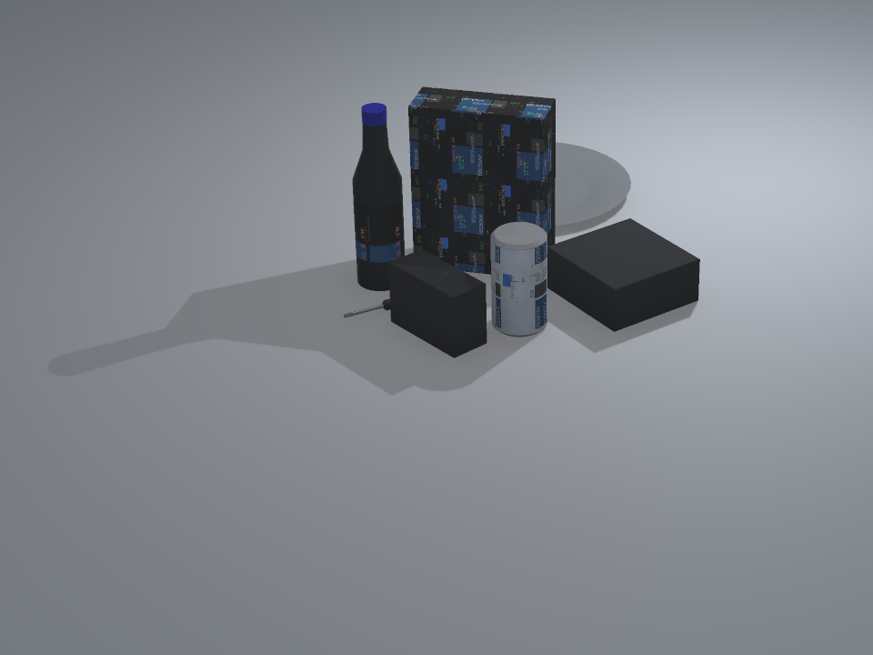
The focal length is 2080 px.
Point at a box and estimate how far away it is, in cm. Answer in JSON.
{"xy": [437, 303], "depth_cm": 238.9}
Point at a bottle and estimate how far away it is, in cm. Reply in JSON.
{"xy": [376, 203], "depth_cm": 248.7}
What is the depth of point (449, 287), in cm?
238.4
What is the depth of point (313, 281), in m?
2.57
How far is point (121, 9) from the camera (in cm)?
339.7
